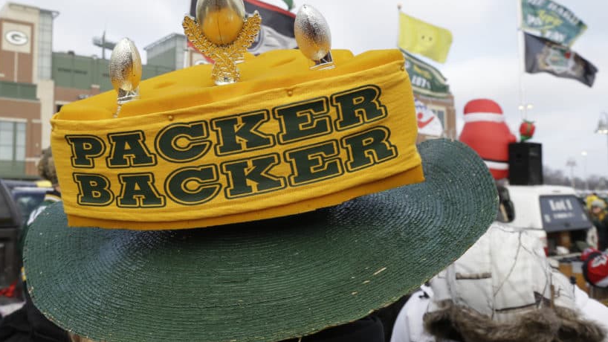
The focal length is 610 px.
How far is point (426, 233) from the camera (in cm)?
63.8
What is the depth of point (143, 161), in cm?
63.5
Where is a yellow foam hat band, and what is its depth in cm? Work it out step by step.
Pixel: (238, 142)
Endpoints: (57, 169), (414, 115)
Apparent span = sqrt((414 - 57)**2 + (169 - 115)**2) = 361 px
True span ~ 36.2 cm
Distance from the camera = focal length * true span / apparent span = 610 * 36.2 / 361 = 61.2 cm
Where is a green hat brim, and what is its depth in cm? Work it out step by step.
Pixel: (259, 265)
Endpoints: (36, 302), (493, 217)
Apparent span = sqrt((493 - 36)**2 + (302 - 217)**2) = 465 px
True span ~ 47.5 cm
Distance from the camera = focal length * true span / apparent span = 610 * 47.5 / 465 = 62.3 cm
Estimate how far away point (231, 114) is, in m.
0.600
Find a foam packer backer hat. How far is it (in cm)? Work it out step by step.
Pixel: (247, 198)
Endpoints: (27, 236), (477, 157)
Apparent span = sqrt((477 - 27)**2 + (236 - 157)**2) = 457 px
True span ~ 46.1 cm
Distance from the camera = focal length * true span / apparent span = 610 * 46.1 / 457 = 61.5 cm
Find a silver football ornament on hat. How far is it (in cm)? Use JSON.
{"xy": [221, 28], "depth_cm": 68.0}
